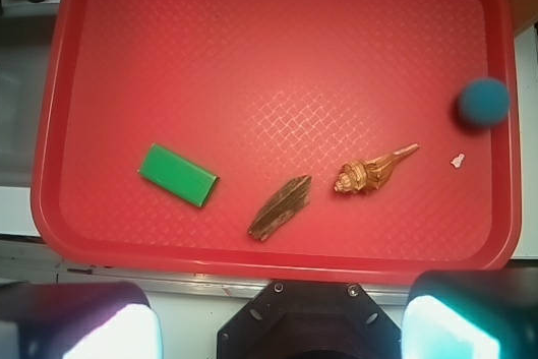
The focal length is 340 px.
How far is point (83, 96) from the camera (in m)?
0.288
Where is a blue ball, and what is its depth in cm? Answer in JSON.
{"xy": [482, 101], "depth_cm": 26.3}
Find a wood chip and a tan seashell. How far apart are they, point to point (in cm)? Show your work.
Wood chip: at (280, 206), depth: about 26.5 cm
Tan seashell: at (370, 172), depth: about 26.7 cm
Gap across the image: about 7.7 cm
Depth gap = 26.7 - 26.5 = 0.2 cm
Straight-line distance = sqrt(gap across the image^2 + depth gap^2) = sqrt(7.7^2 + 0.2^2) = 7.7 cm
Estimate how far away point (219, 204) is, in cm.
27.8
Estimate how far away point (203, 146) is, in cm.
28.4
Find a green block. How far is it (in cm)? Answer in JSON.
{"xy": [177, 175], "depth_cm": 27.0}
